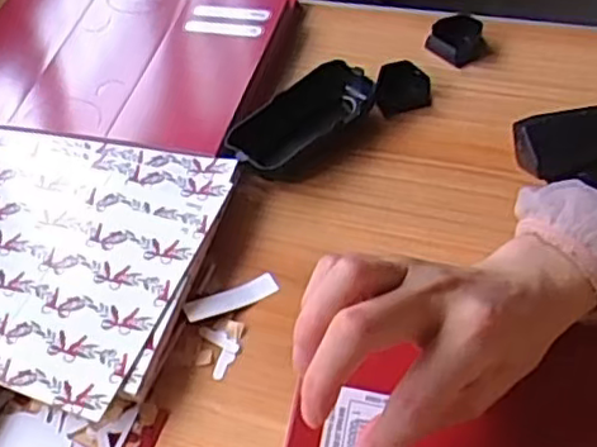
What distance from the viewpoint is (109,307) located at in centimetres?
45.3

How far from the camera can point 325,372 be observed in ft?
0.992

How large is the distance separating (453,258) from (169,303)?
0.175 meters

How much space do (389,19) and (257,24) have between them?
4.23 inches

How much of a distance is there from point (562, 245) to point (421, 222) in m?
0.117

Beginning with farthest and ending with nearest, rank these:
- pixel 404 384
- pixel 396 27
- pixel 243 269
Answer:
pixel 396 27, pixel 243 269, pixel 404 384

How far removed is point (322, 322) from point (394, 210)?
202mm

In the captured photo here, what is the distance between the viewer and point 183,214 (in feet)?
1.608

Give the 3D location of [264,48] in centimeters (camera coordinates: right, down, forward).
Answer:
(-2.7, -13.6, 59.0)

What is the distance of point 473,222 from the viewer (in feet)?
1.592

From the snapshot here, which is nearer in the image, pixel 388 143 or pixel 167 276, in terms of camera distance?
pixel 167 276

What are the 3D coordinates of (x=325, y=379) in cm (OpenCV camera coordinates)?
(1.0, 6.1, 30.3)

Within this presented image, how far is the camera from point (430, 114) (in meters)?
0.548

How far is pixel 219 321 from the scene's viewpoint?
460 millimetres

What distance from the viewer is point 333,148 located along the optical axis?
0.528 metres

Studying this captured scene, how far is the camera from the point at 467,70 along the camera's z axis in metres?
0.570

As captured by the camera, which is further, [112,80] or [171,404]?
[112,80]

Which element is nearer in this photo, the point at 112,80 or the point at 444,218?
the point at 444,218

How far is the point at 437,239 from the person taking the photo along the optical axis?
48.3cm

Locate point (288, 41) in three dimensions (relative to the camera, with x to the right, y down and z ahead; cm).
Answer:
(-0.8, -15.0, 62.5)

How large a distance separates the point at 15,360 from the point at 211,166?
17.6 centimetres

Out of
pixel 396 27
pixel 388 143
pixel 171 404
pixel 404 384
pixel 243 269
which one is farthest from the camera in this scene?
pixel 396 27

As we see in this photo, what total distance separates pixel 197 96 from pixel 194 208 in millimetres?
133
